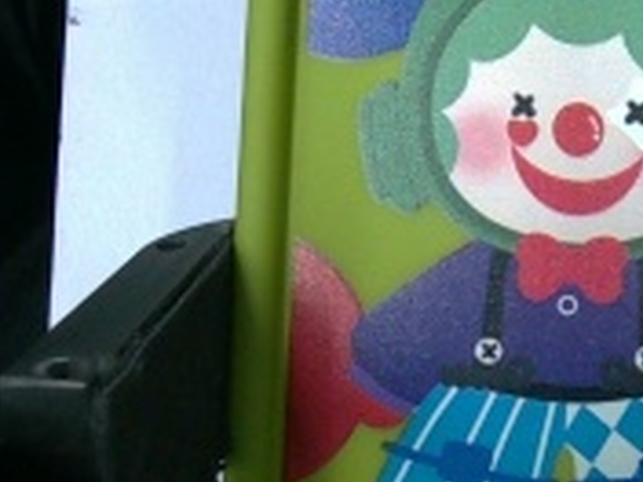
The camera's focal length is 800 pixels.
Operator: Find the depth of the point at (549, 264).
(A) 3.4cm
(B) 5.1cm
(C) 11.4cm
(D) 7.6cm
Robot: D
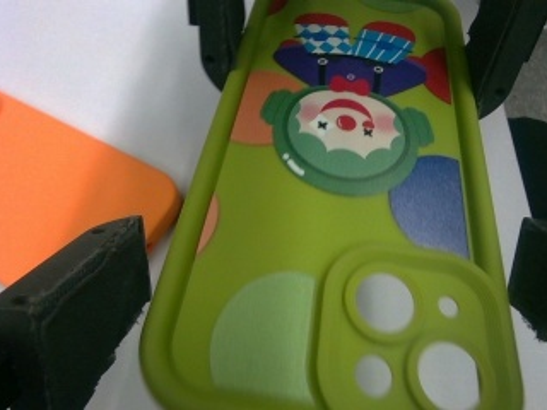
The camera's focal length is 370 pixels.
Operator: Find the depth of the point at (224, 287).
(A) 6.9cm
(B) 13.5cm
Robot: A
